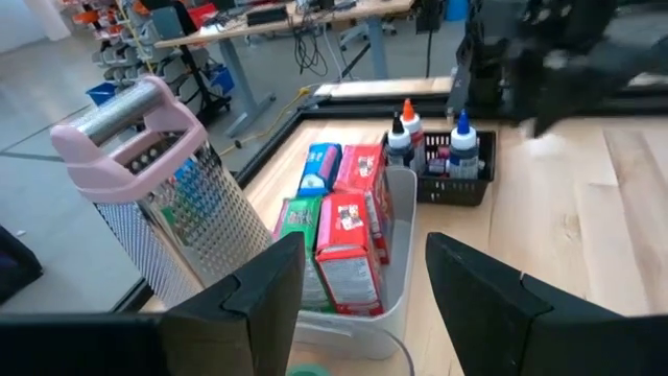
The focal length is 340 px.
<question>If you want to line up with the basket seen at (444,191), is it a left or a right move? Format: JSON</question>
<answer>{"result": "right"}</answer>
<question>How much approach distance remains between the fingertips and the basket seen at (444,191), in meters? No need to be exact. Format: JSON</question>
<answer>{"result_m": 0.30}</answer>
